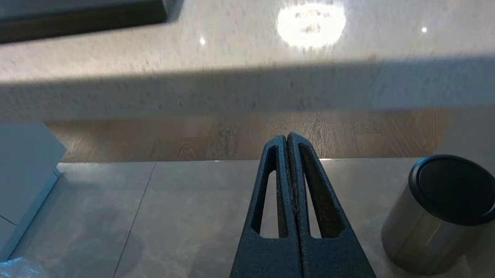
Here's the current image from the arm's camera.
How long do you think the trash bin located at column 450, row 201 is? 32.9 centimeters
